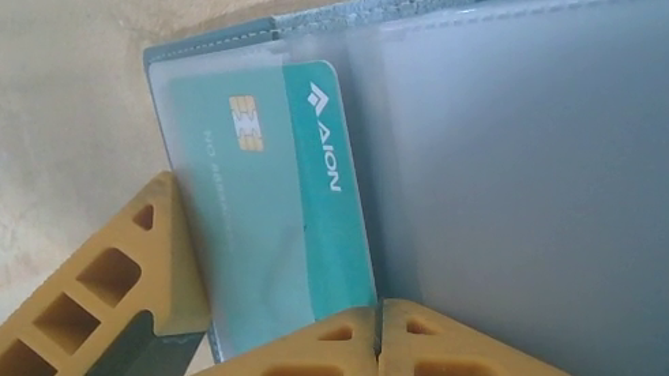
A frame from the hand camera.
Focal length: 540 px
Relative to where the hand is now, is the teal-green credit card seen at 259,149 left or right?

Pretty sure it's left.

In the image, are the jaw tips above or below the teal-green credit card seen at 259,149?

The jaw tips appear below the teal-green credit card seen at 259,149 in the image.

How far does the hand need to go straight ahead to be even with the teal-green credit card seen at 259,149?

Something like 2.6 centimetres.

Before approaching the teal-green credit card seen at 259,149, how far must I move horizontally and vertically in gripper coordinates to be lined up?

Move 2.5 centimetres to the left and 2.2 centimetres up.

